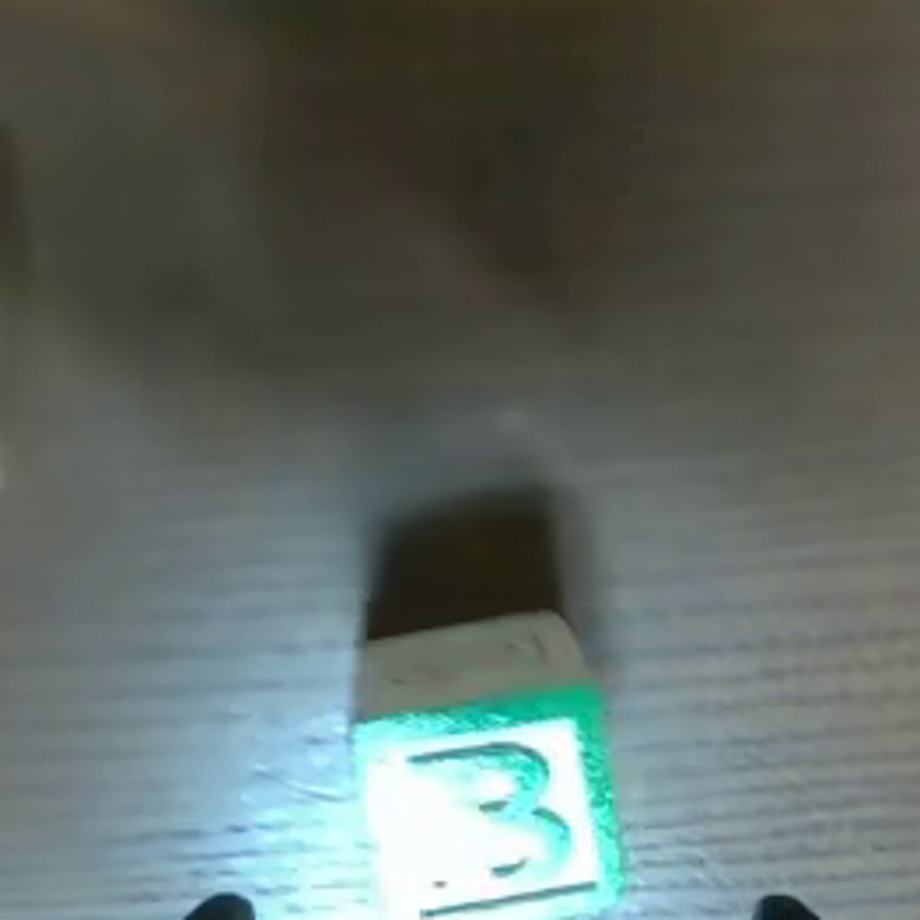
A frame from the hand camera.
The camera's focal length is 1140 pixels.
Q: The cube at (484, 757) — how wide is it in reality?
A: About 27 millimeters
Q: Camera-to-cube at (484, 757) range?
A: About 129 millimeters
